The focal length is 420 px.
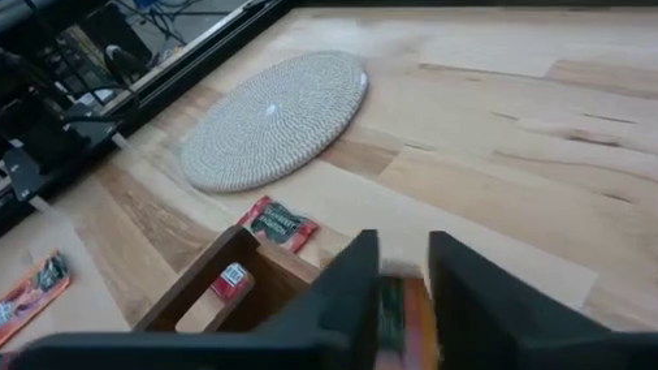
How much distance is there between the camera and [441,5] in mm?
427

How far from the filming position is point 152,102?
550mm

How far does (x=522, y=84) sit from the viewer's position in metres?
0.292

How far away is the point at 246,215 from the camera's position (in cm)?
32.1

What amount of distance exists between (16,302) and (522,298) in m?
0.432

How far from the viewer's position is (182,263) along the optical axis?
0.318 metres

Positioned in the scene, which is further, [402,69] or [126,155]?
[126,155]

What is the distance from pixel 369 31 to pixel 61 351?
0.462 m

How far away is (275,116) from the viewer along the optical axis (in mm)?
400

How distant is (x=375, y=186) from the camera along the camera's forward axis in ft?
0.940

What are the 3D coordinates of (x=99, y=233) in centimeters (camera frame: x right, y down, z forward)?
(-20.7, 4.4, 40.2)

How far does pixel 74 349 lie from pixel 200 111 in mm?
491

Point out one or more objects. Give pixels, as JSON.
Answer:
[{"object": "red sachet", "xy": [399, 313]}]

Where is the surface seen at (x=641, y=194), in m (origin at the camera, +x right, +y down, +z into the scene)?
(0.156, 0.005, 0.198)

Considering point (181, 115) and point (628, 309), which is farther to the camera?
point (181, 115)

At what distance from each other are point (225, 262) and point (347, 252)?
0.131m

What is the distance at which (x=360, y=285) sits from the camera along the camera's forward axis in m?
0.074

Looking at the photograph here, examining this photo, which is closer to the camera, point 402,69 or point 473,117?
point 473,117
